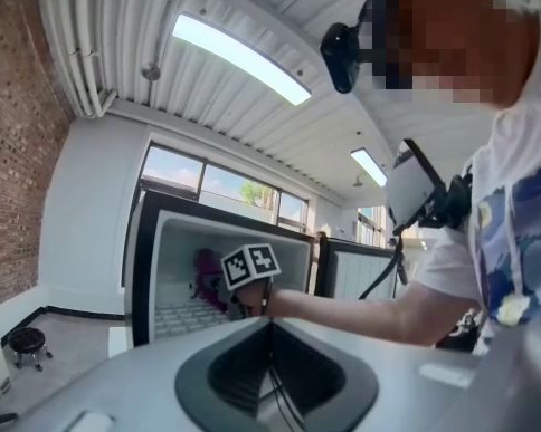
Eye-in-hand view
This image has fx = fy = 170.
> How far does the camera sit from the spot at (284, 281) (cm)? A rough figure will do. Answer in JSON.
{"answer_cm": 42}
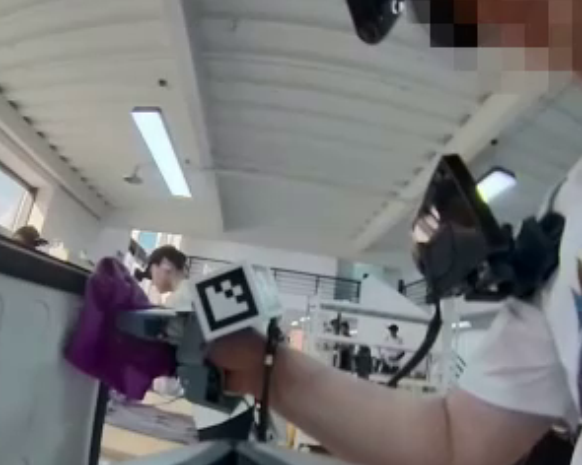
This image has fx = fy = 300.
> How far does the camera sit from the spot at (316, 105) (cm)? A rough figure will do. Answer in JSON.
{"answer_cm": 210}
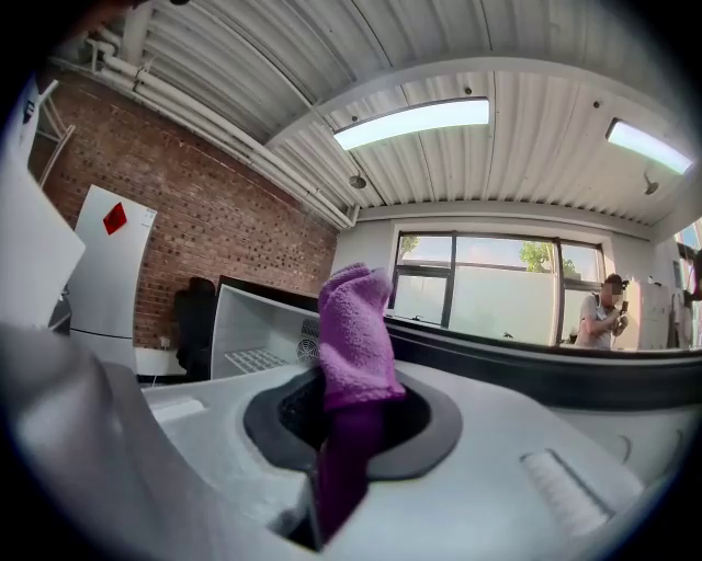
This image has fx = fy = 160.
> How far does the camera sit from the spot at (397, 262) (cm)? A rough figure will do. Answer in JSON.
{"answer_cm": 254}
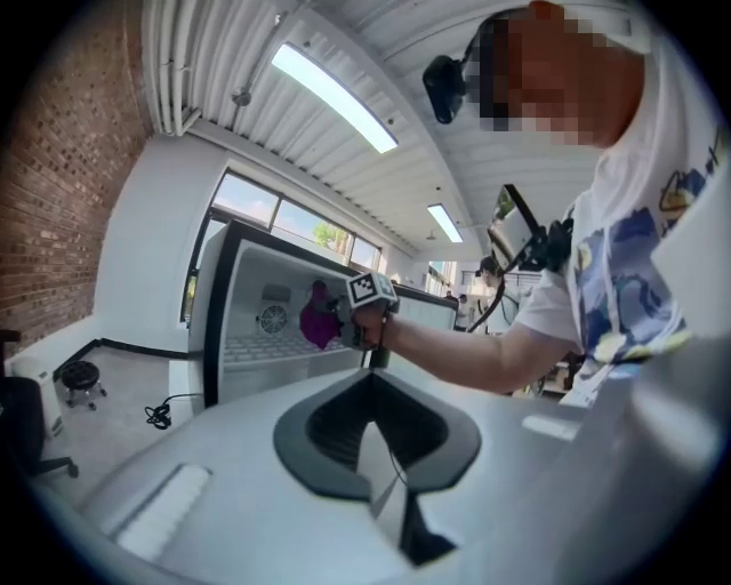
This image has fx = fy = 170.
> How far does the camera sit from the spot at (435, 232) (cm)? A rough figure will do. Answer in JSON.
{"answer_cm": 315}
